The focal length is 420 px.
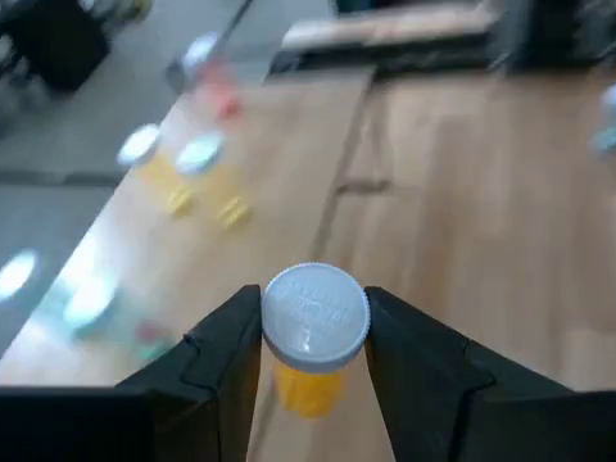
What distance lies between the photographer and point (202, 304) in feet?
0.84

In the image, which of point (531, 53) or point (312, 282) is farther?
point (531, 53)

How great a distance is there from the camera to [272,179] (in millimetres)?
309

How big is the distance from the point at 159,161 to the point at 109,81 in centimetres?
296.7

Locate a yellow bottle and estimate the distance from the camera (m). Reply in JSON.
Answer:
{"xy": [309, 336], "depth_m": 0.089}

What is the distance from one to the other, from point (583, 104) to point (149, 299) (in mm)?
490

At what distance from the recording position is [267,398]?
0.21 metres

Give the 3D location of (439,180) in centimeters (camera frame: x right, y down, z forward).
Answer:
(14.1, -5.5, 45.9)

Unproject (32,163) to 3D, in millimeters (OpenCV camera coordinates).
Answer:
(-1640, -401, 2357)

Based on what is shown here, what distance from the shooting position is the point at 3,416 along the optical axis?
0.03m

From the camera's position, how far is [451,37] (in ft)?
1.90

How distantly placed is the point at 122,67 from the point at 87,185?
1225mm

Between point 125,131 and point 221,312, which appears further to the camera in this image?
point 125,131

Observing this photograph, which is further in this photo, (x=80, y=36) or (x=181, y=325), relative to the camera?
(x=80, y=36)

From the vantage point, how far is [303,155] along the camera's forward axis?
1.036 ft

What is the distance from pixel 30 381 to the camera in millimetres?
250

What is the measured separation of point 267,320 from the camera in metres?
0.09

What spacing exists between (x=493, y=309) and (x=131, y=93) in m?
2.73
